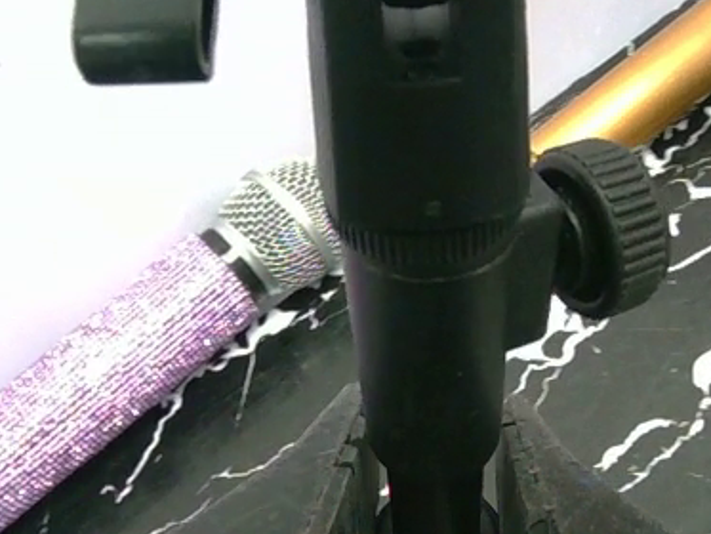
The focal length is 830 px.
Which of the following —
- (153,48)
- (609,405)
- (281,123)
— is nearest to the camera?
(153,48)

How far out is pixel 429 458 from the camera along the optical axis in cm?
10.7

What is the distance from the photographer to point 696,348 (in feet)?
0.863

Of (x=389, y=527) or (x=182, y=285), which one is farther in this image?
(x=182, y=285)

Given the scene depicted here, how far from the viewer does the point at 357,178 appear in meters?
0.082

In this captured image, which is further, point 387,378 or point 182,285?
point 182,285

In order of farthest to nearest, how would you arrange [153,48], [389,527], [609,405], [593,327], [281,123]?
[281,123]
[593,327]
[609,405]
[389,527]
[153,48]

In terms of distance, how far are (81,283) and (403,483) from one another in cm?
24.0

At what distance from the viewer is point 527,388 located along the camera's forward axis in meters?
0.276

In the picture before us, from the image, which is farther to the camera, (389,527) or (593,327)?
(593,327)

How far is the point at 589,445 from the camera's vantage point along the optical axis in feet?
0.830

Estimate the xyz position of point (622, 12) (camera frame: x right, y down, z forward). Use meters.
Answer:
(0.136, -0.129, 0.410)

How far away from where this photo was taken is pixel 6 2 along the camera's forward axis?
0.883ft

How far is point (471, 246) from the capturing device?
0.084 metres

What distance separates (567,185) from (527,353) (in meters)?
0.197

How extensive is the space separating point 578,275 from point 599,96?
9.59 inches

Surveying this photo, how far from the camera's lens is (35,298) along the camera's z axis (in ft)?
1.041

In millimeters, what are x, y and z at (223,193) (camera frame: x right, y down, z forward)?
(-51, -29, 340)

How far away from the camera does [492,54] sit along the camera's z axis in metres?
0.075

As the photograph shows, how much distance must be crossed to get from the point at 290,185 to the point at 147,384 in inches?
3.57

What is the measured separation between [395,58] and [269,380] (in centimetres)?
25.4

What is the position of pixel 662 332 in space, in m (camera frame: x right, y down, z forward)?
(0.105, 0.022, 0.272)
